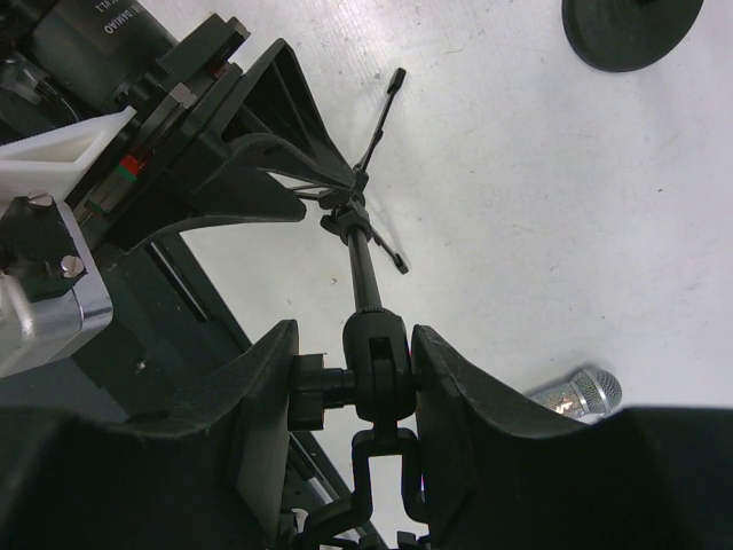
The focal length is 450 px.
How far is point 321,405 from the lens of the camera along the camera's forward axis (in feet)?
0.407

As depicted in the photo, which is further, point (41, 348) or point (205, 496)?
point (41, 348)

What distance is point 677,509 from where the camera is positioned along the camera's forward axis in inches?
1.16

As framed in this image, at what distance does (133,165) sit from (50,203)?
0.032 meters

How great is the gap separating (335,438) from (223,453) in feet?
1.598

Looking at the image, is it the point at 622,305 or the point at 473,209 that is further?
the point at 622,305

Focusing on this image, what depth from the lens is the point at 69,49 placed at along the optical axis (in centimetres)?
14.8

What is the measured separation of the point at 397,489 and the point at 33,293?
53.6 cm

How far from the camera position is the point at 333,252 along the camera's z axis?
0.436m

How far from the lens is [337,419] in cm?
51.2

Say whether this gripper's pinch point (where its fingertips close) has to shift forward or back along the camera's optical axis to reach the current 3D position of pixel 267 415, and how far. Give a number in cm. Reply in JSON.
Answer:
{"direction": "back", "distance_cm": 5.6}

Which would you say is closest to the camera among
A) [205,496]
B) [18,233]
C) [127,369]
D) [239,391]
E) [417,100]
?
[205,496]

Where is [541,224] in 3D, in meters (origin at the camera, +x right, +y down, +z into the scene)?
(0.174, -0.049, 0.443)

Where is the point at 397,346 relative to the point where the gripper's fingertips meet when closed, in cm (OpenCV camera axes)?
(1.3, 0.4, -1.2)

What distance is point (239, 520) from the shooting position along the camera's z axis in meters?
0.074

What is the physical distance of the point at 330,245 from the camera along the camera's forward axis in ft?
1.420

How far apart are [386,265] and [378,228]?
0.038 metres

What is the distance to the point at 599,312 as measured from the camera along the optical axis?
488mm

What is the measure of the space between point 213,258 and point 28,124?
27.1 centimetres

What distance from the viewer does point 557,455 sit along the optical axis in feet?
0.140

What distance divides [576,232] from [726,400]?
325 millimetres

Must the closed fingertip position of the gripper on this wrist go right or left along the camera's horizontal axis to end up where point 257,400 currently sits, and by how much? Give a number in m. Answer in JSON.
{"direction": "left", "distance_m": 0.017}

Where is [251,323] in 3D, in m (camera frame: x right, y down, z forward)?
(-0.114, 0.051, 0.457)

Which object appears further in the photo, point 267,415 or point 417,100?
point 417,100

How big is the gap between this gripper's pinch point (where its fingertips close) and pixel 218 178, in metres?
0.117

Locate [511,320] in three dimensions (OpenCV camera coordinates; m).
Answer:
(0.158, 0.050, 0.482)

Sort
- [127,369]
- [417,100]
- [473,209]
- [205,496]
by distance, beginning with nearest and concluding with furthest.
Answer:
1. [205,496]
2. [417,100]
3. [473,209]
4. [127,369]
